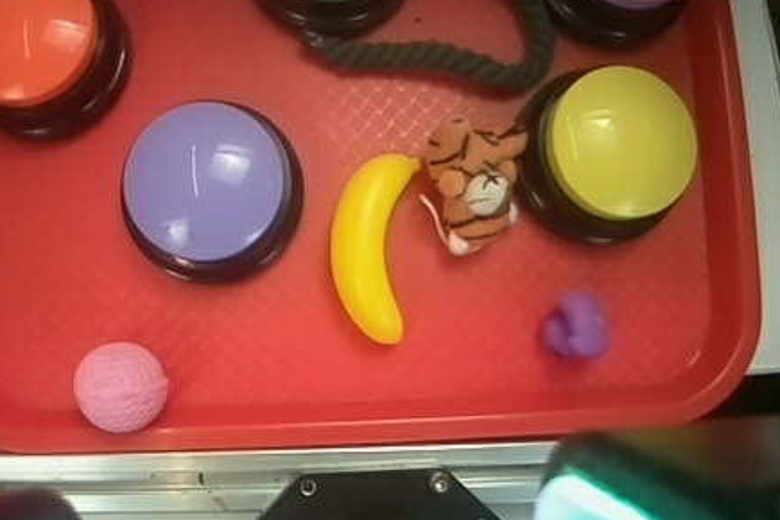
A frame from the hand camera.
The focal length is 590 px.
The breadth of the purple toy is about 1.2 inches.
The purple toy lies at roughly 10.6 inches from the camera.
